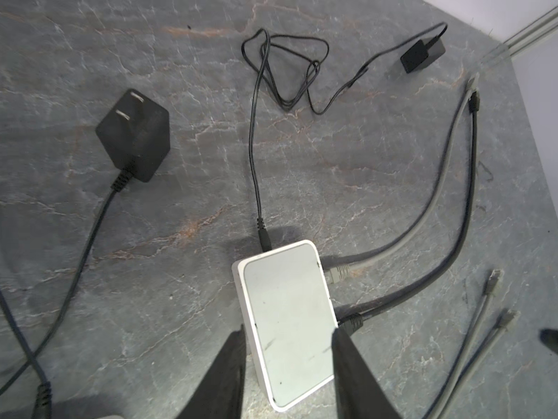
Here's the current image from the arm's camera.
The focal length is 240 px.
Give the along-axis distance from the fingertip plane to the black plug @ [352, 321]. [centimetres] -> around 9.2 centimetres
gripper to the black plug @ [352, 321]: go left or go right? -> right
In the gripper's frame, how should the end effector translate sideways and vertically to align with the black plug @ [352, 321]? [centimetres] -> right: 6.6 centimetres and down: 9.7 centimetres
